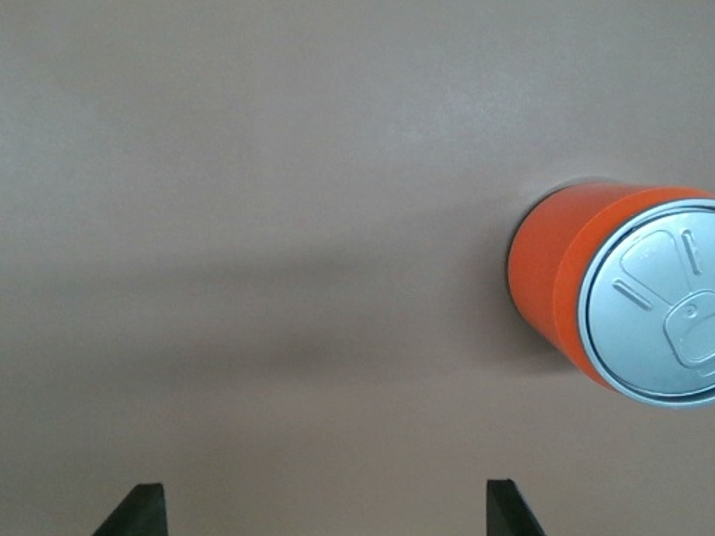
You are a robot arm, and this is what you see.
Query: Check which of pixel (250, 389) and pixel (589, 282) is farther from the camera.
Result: Pixel (250, 389)
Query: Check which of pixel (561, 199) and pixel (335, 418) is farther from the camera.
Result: Pixel (335, 418)
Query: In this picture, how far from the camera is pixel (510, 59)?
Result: About 0.577 m
